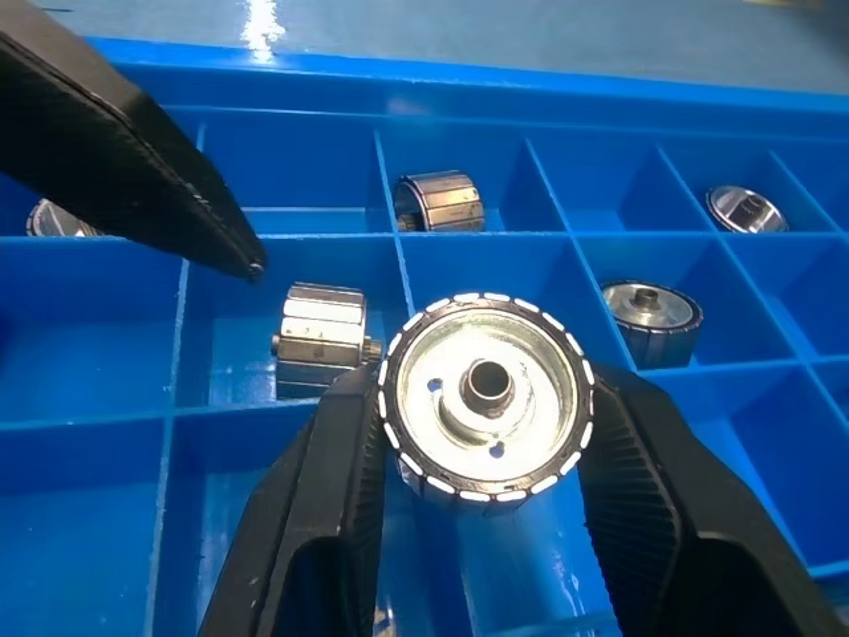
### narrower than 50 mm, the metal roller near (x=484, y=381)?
yes

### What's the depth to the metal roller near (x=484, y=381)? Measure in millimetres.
86 mm

